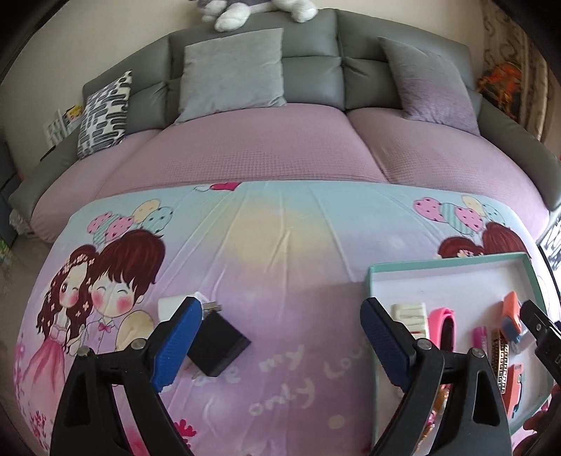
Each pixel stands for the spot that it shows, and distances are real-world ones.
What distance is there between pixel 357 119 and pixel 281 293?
0.693 m

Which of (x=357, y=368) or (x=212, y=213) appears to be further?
(x=212, y=213)

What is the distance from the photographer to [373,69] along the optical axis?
58.3 cm

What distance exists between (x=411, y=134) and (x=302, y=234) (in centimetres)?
47.7

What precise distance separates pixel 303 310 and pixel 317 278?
0.123 ft

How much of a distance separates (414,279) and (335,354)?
116mm

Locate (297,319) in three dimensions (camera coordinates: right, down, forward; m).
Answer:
(0.017, 0.074, 0.194)

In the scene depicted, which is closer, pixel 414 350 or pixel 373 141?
pixel 414 350

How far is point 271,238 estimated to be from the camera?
0.257 m

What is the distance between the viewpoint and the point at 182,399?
0.147m

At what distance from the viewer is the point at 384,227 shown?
0.252 meters

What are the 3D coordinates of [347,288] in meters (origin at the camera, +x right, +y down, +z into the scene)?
(0.070, 0.047, 0.208)

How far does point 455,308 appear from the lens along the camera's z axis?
0.553ft

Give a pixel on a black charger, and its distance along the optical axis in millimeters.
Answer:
(219, 346), 161 millimeters

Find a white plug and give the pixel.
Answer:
(172,305)

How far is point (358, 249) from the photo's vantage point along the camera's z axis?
23.4 centimetres

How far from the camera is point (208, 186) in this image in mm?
347

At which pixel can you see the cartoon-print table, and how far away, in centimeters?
(281, 246), 24.9 centimeters

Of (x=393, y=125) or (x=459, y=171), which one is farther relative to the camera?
(x=393, y=125)

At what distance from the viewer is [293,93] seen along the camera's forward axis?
2.165 ft
